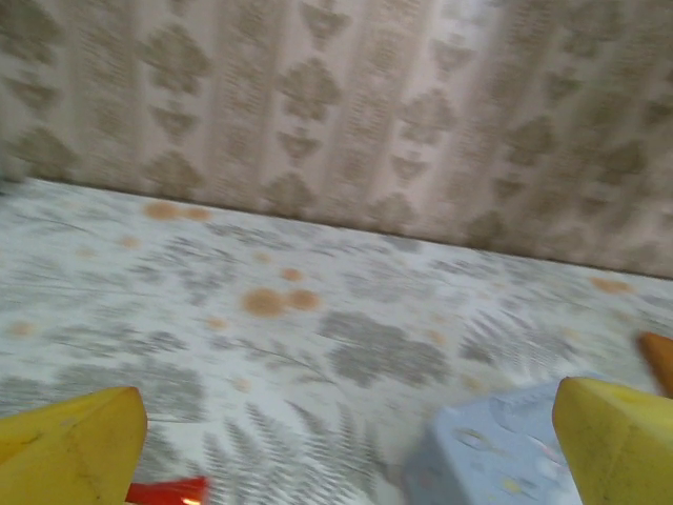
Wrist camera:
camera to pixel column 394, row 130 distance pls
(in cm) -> approximately 49.0 cm
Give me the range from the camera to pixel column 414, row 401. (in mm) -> approximately 357 mm
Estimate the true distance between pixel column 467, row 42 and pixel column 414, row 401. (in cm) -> approximately 37.0 cm
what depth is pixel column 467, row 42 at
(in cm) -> approximately 43.5 cm
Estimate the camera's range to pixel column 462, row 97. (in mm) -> approximately 472 mm
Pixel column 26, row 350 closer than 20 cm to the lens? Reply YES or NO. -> NO
